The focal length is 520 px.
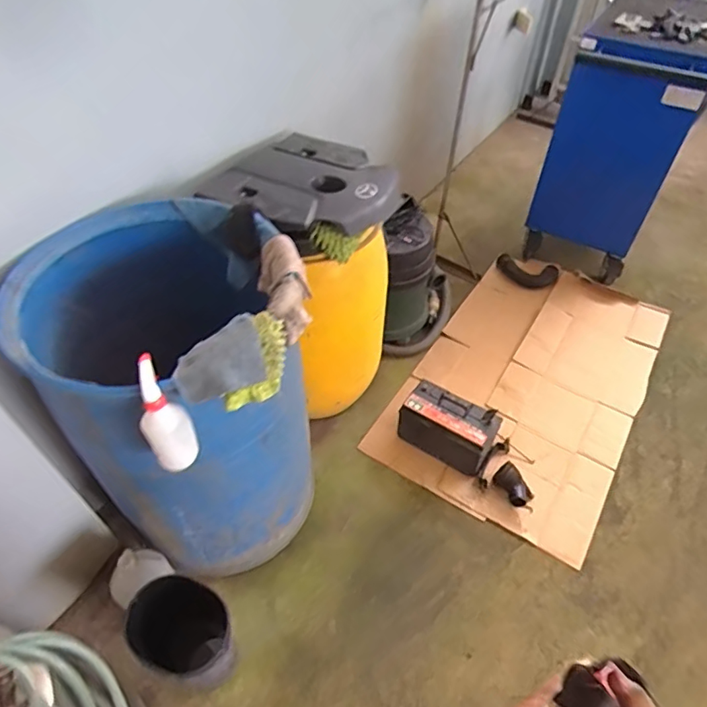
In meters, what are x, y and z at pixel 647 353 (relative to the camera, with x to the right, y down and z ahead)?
(1.197, -0.001, 2.101)

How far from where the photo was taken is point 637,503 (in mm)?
1676

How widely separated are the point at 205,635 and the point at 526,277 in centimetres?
192.4

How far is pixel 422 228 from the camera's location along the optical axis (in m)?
1.971

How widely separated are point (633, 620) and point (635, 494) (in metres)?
0.412

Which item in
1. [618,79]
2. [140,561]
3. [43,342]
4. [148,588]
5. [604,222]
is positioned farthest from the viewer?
[604,222]

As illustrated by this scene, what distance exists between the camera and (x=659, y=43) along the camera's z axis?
188.1cm

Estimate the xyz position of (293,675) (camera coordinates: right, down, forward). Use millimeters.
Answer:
(-159, 854, 1370)

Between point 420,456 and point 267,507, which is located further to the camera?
point 420,456

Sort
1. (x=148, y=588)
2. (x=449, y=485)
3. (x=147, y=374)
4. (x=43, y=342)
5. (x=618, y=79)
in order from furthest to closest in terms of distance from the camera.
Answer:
(x=618, y=79) > (x=449, y=485) > (x=148, y=588) > (x=43, y=342) > (x=147, y=374)

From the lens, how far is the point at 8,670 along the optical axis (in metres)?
0.778

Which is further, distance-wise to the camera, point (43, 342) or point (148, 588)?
point (148, 588)

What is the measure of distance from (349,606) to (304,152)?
1337mm

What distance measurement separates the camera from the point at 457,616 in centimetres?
147.4

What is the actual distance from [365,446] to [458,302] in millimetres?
917

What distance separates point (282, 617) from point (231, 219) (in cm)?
108.7

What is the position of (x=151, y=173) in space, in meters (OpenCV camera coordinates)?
(-0.525, -0.468, 1.343)

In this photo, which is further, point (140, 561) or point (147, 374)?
point (140, 561)

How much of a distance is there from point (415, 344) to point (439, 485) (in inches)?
25.31

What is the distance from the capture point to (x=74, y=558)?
139.9cm

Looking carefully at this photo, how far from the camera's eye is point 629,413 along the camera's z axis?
6.231 feet

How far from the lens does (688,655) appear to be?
141.2 cm

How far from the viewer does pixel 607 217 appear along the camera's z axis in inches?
88.70
